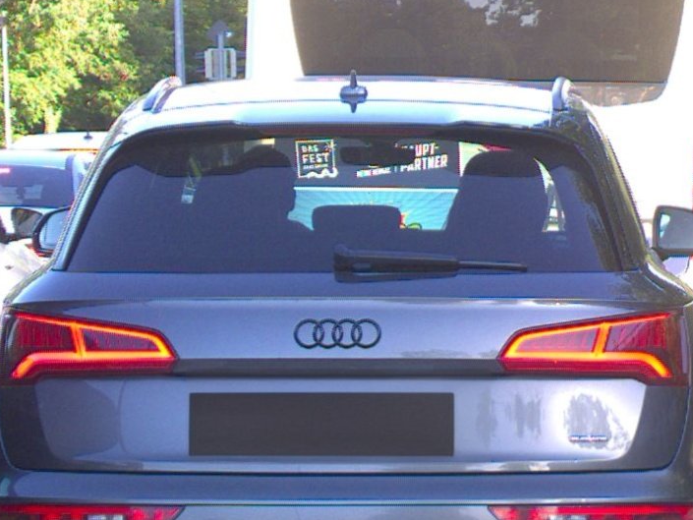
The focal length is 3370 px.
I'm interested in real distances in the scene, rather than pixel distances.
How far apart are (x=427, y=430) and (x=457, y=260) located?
404 millimetres

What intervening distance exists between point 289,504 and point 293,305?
0.46m

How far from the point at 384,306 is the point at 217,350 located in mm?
395

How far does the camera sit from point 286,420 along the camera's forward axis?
771cm

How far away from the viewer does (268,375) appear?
7.74 meters

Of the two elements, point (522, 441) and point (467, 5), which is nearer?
point (522, 441)

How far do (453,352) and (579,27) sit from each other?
9.60m

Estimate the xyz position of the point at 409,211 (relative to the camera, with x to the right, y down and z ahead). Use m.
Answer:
(0.14, -0.11, 7.75)

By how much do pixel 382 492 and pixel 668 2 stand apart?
9724 mm

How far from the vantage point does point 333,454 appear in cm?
769

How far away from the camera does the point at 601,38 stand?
56.1ft

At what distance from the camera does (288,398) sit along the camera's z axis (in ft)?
25.2

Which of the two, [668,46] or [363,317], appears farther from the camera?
[668,46]

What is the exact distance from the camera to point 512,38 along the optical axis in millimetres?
17157

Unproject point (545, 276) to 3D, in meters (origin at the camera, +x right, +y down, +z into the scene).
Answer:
(0.46, 0.04, 7.85)

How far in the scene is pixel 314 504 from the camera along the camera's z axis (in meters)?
7.73

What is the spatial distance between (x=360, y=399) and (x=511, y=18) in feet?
31.4

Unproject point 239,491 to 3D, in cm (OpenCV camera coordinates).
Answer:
(-24, 52, 768)

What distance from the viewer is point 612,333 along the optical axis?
7797 millimetres

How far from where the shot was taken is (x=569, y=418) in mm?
7752

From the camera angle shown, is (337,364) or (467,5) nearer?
(337,364)
